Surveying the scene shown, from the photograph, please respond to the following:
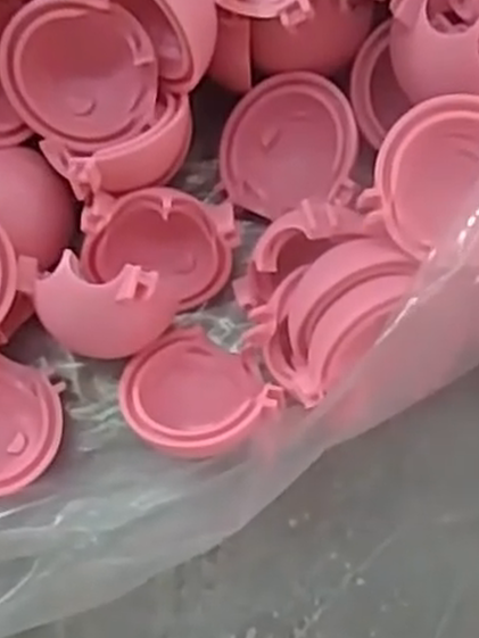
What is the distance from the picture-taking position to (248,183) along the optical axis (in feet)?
0.629

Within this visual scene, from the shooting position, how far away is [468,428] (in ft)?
0.617

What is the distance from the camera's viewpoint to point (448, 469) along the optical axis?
0.186 m

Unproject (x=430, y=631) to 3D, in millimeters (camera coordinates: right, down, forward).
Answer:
(40, 66, 179)

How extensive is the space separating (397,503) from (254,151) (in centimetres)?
8.1

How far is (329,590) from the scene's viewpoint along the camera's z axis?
0.181 m

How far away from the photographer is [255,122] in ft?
0.625

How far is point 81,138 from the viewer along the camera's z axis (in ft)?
0.587

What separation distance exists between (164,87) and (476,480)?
4.08 inches

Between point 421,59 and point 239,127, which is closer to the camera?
point 421,59

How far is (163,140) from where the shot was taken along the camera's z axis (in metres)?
0.174

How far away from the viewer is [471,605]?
0.591ft

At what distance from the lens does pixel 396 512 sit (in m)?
0.185

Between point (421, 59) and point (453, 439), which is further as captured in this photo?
point (453, 439)

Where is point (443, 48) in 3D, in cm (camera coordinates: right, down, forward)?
(3.6, -4.8, 16.4)

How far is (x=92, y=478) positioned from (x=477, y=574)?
84 millimetres

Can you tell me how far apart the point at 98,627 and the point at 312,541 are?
49 millimetres

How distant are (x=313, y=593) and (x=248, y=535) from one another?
0.060 feet

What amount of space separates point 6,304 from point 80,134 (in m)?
0.038

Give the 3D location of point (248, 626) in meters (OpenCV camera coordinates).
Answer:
(0.002, 0.065, 0.179)
